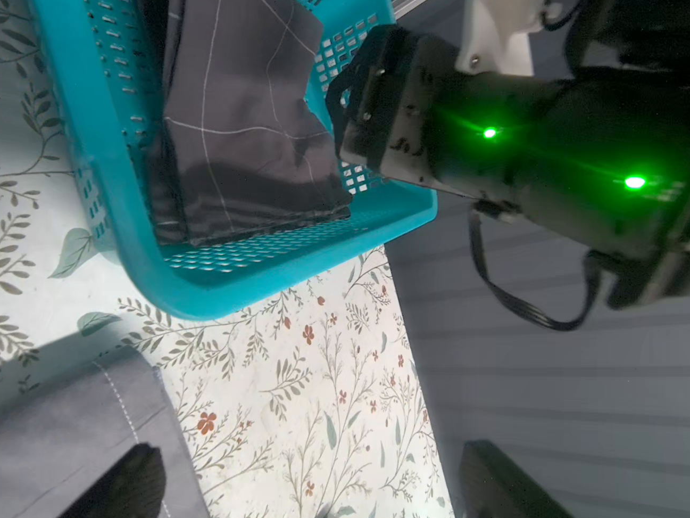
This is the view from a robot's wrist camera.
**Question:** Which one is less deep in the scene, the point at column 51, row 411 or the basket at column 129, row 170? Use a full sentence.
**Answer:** From the camera's viewpoint, the closer of the point at column 51, row 411 and the basket at column 129, row 170 is the basket at column 129, row 170.

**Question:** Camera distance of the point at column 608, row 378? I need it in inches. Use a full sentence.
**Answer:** The camera sees the point at column 608, row 378 at a depth of 19 in.

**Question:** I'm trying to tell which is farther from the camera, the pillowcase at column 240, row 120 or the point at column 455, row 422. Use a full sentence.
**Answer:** Of the pillowcase at column 240, row 120 and the point at column 455, row 422, the camera is farther from the point at column 455, row 422.

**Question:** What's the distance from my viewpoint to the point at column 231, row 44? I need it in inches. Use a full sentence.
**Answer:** In this image, the depth of the point at column 231, row 44 is roughly 10 in.

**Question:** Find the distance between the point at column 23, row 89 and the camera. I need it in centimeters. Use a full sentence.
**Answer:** The range from the camera to the point at column 23, row 89 is 18 cm.

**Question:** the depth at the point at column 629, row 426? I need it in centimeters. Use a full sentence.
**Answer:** The point at column 629, row 426 is at a depth of 47 cm.

